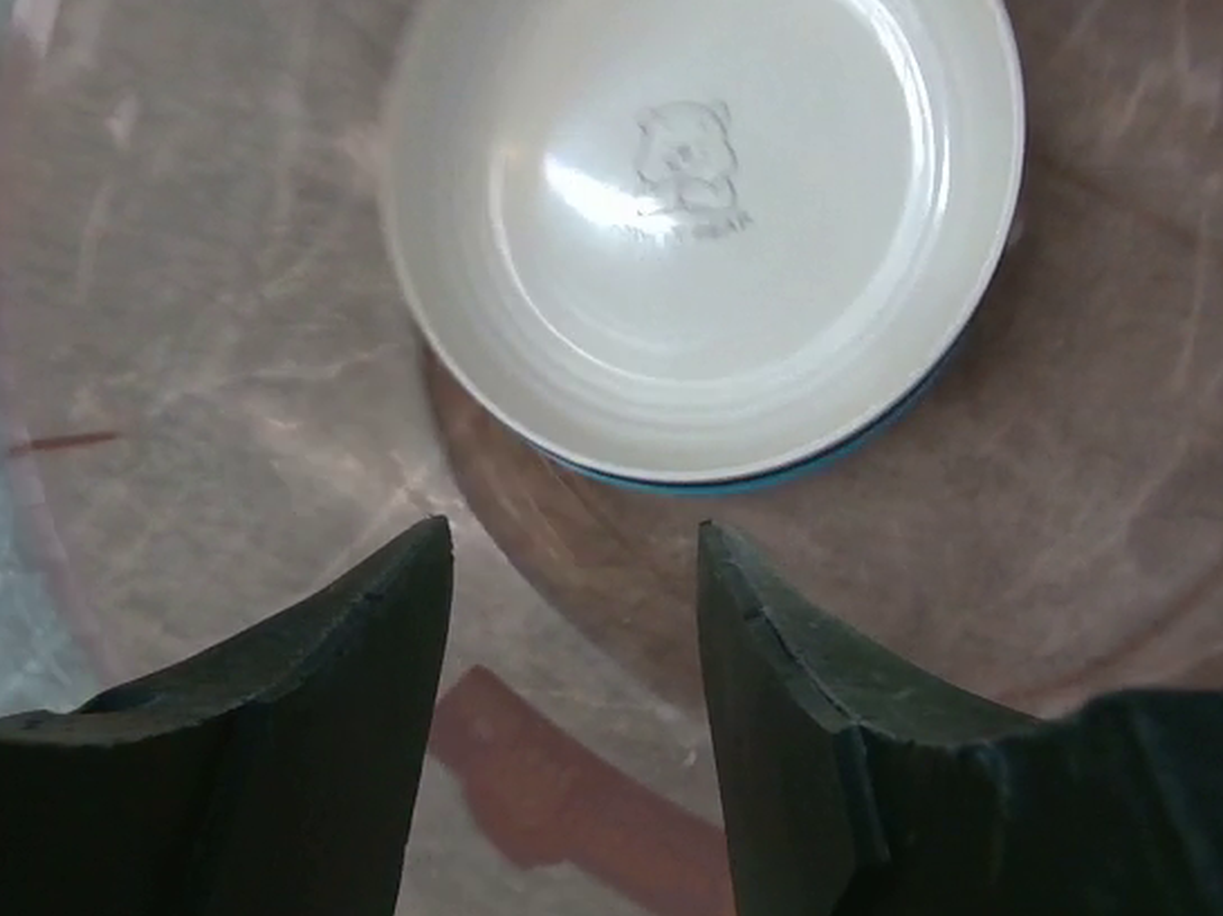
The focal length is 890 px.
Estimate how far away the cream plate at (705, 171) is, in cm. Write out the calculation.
Physical size ~ 19.5 cm
Edge pixels: (384, 193), (1015, 193)
Apparent size = 1015 - 384 = 631 px
Distance = focal length * physical size / apparent size = 890 * 19.5 / 631 = 27.5 cm
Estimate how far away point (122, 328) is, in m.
0.400
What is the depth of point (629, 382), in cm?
29.3
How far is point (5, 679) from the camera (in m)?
0.436
